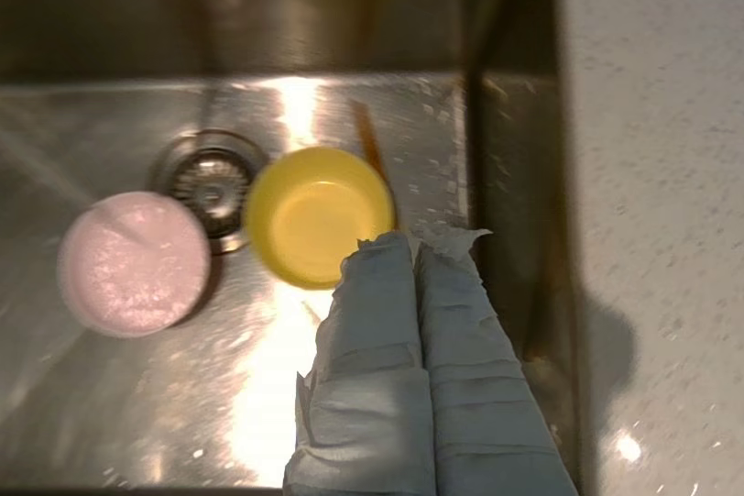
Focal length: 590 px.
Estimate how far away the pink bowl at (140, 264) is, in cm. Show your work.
Actual span ≈ 12.5 cm
Opposite edges: (59, 264), (209, 264)
Span in the image = 209 - 59 = 150 px
Distance = focal length × actual span / span in the image = 590 × 12.5 / 150 = 49.2 cm
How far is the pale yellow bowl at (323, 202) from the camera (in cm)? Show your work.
Actual span ≈ 12.1 cm
Opposite edges: (264, 261), (365, 162)
Span in the image = √((365 - 264)² + (261 - 162)²) = 141 px
Distance = focal length × actual span / span in the image = 590 × 12.1 / 141 = 50.6 cm
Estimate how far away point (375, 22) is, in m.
0.461
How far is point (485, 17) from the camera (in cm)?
44.3
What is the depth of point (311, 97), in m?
0.537
